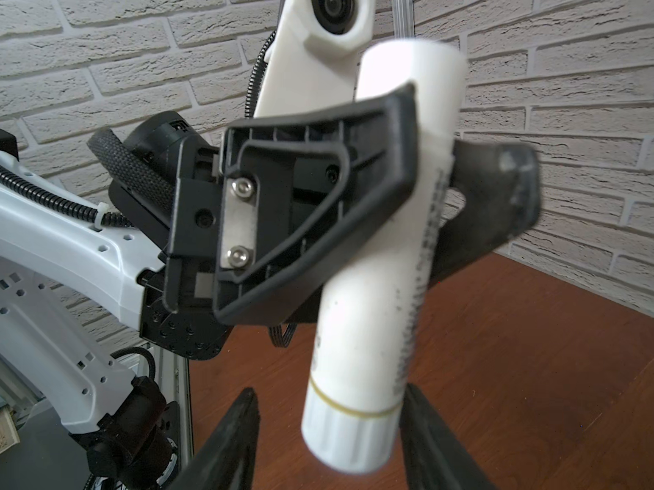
(1) Estimate depth: the spot at pixel (464, 417).
Solution: 0.394 m.
(2) What is the distance between the camera and the spot at pixel (120, 238)?
Solution: 0.215 m.
(3) Which is closer: the spot at pixel (71, 384), the spot at pixel (387, 326)?
Solution: The spot at pixel (387, 326).
(4) Tell me the distance from the camera to the spot at pixel (175, 439).
Solution: 0.445 m.
(5) what is distance of the spot at pixel (222, 479) to the camera
Solution: 0.064 m.
(6) Depth reading at the spot at pixel (322, 95)?
Solution: 0.130 m.
(7) how far apart the spot at pixel (464, 417) and the spot at pixel (175, 439)
Solution: 0.427 m.
